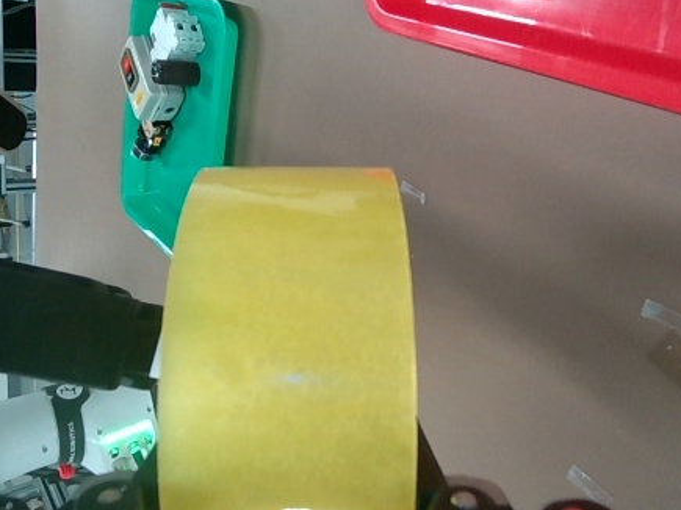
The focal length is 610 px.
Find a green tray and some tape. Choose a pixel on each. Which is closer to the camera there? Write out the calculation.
Green tray: pixel (155, 186), depth ≈ 86.8 cm
Tape: pixel (287, 449), depth ≈ 11.8 cm
Comparison: 11.8 < 86.8
Answer: tape
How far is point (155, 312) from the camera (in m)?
0.19
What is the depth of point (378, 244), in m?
0.13
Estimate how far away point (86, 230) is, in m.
1.16
